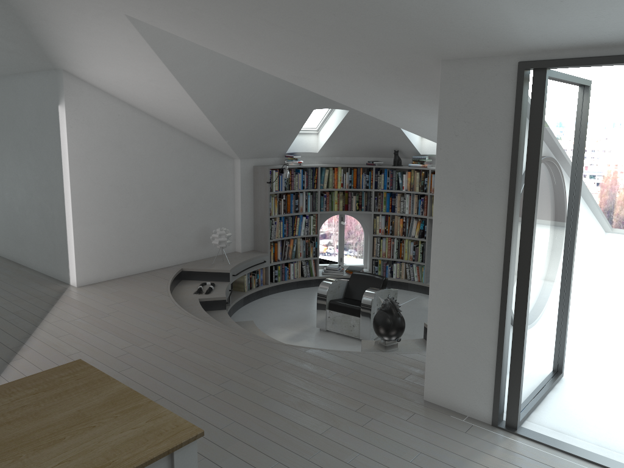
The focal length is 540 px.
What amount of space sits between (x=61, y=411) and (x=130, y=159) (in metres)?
5.15

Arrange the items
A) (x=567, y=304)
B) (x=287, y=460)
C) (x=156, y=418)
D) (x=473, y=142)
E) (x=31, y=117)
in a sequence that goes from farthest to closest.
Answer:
(x=31, y=117), (x=567, y=304), (x=473, y=142), (x=287, y=460), (x=156, y=418)

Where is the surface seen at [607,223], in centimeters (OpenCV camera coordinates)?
(344, 7, 629)

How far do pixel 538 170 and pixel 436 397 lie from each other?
1.79 metres

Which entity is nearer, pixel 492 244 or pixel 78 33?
pixel 492 244

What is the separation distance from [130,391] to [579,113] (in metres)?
12.5

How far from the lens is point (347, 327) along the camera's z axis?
22.8 feet

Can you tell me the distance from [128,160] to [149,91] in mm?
1221

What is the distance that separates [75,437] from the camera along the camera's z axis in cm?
211

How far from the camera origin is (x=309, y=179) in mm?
8837

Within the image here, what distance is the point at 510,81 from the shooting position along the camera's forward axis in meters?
3.34

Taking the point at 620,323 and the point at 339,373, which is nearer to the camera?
the point at 339,373

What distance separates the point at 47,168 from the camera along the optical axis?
680 cm

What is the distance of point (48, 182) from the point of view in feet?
22.4

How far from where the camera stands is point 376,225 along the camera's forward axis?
9.07m

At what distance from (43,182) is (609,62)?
6439 mm

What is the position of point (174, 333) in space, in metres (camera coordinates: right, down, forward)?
(-1.34, 1.12, 5.26)

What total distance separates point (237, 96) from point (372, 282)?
2.99 m

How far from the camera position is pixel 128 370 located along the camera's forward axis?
4448 millimetres

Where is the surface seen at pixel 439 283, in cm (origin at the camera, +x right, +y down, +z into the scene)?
(90, 46, 383)

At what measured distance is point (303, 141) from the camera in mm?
8864

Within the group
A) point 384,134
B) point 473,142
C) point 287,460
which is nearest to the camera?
point 287,460

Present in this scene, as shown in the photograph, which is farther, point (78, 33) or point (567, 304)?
point (78, 33)
